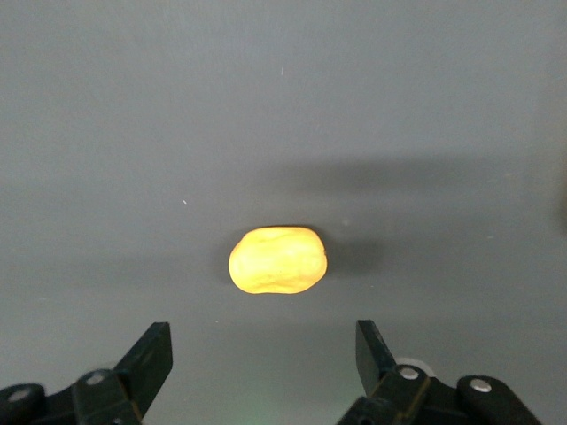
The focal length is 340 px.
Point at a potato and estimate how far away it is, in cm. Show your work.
Position in the image: (277, 259)
Opposite edges: (228, 260), (328, 260)
Size in pixels = 328 - 228 = 100 px
Actual size: about 9.2 cm
Depth = focal length * actual size / size in pixels = 340 * 9.2 / 100 = 31.3 cm
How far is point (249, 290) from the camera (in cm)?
32.2
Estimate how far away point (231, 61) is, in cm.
29.1
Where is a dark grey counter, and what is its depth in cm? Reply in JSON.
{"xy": [283, 106], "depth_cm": 30.4}
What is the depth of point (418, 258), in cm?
35.8
